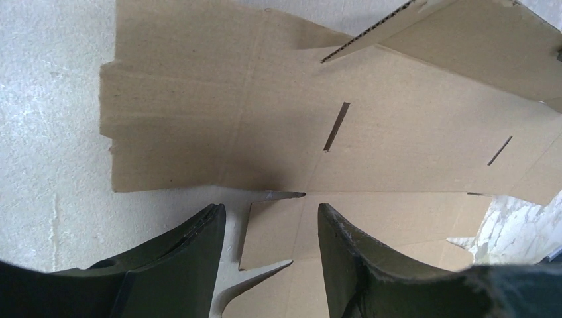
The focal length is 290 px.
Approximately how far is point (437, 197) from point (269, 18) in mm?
198

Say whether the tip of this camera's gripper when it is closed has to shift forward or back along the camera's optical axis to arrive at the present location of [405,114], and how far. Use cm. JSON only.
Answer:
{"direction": "forward", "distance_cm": 3.5}

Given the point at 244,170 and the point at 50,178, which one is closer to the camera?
the point at 50,178

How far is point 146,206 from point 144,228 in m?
0.012

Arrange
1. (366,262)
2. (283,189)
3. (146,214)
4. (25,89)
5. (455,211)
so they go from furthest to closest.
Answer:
(455,211) > (283,189) > (146,214) > (25,89) > (366,262)

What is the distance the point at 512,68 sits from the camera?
0.164 meters

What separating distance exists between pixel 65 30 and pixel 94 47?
10mm

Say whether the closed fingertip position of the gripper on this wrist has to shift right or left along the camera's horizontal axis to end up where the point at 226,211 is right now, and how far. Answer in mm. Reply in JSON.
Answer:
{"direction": "left", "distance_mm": 25}

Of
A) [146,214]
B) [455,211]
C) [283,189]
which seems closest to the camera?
[146,214]

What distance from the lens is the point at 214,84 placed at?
0.429 feet

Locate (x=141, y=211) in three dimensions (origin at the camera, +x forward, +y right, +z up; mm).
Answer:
(137, -70, -24)

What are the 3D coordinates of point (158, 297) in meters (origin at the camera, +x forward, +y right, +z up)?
(0.068, -0.031, -0.033)

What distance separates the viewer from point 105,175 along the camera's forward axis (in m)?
0.126

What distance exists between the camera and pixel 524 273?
3.2 cm

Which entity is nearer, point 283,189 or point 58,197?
point 58,197

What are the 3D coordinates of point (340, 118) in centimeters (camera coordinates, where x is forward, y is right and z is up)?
(16.5, 3.2, 2.5)

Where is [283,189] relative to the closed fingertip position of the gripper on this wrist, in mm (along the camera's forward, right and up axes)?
(21, 7, 8)

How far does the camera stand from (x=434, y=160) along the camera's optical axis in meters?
0.215

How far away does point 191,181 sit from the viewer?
5.66 inches

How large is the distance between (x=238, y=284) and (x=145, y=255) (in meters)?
0.108

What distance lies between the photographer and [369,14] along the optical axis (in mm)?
170

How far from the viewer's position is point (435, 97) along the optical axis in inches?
7.36

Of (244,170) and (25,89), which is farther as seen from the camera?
(244,170)

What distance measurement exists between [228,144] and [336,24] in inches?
3.60

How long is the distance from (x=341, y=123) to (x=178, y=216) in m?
0.103

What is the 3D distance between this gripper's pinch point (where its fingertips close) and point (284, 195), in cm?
2.6

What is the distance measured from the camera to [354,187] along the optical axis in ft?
0.629
